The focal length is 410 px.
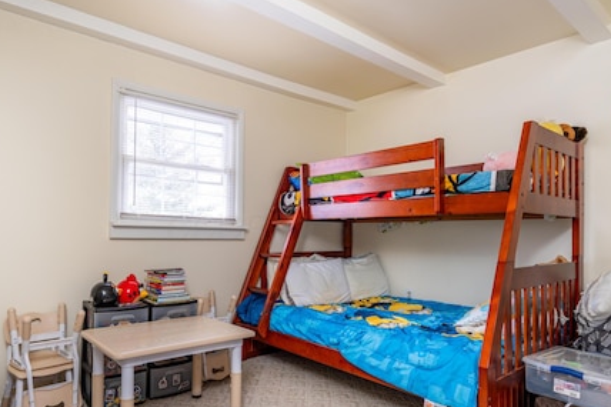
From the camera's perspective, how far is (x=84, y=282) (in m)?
2.71

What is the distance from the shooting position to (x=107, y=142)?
9.43 ft

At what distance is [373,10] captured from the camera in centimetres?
284

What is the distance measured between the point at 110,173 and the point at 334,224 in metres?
2.39

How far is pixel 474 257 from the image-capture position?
3.64 meters

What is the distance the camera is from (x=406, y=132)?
13.8 ft

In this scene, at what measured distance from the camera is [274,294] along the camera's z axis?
325 cm

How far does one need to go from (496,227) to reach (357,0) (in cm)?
207

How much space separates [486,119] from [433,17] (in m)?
1.10

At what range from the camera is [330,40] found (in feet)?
9.65

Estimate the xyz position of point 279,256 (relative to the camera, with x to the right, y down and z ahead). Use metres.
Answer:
(-0.25, 0.47, 3.63)

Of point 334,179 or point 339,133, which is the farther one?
point 339,133

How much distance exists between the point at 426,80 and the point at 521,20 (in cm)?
86

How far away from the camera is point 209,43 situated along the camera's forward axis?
3.19 m

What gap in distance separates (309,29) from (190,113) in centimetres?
123

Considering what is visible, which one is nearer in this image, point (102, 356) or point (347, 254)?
point (102, 356)

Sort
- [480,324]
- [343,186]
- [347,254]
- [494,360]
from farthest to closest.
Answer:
[347,254] > [343,186] > [480,324] > [494,360]

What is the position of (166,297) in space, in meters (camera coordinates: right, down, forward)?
(-1.00, 0.67, 2.81)

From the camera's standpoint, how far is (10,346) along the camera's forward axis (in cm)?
225

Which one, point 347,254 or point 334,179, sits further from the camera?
point 347,254

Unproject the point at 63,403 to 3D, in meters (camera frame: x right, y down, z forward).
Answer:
(-1.43, 1.18, 2.22)

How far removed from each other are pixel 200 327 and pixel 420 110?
289 centimetres

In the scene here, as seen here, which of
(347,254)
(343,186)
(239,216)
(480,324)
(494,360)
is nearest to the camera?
(494,360)
